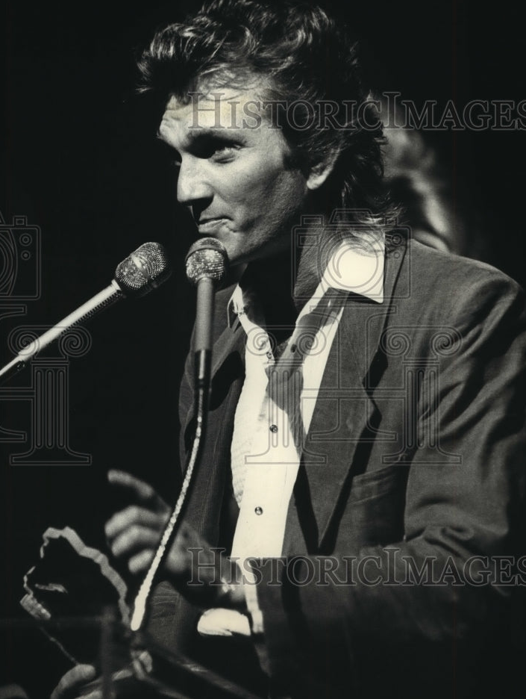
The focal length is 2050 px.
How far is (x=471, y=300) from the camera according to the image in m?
6.56

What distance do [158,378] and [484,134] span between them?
138 cm

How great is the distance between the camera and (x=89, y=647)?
22.3 feet

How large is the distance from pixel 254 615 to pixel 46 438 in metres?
0.99

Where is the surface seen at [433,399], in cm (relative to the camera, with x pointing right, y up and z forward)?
(54, -16, 654)

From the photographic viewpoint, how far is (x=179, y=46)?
7.00m

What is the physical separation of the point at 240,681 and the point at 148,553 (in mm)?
520

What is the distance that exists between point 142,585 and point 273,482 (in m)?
0.56

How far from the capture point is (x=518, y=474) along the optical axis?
656 cm

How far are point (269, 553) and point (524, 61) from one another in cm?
190

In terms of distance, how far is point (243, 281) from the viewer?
696 centimetres

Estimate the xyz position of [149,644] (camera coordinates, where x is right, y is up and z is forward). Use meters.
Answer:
(-0.37, -0.96, 6.66)

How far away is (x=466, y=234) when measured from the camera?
6813 mm

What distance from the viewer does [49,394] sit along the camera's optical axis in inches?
274

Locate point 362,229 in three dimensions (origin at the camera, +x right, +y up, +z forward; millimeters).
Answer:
(331, 399, 6836)

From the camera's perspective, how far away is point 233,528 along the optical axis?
670cm

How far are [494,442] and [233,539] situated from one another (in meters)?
0.91

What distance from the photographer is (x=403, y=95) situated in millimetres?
6937
